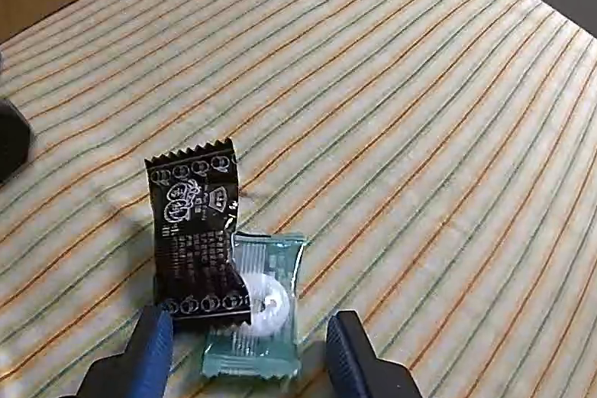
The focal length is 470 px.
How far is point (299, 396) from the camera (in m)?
0.115
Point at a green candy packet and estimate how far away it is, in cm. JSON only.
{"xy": [261, 349], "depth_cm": 11.8}
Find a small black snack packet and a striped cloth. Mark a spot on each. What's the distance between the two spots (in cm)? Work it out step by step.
Small black snack packet: at (193, 184), depth: about 12.9 cm
Striped cloth: at (532, 232), depth: about 14.2 cm
Gap in the image plane: about 11.6 cm
Depth gap = 14.2 - 12.9 = 1.3 cm
Straight-line distance = sqrt(gap in the image plane^2 + depth gap^2) = sqrt(11.6^2 + 1.3^2) = 11.7 cm
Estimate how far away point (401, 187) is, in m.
0.152
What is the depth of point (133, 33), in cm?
19.5
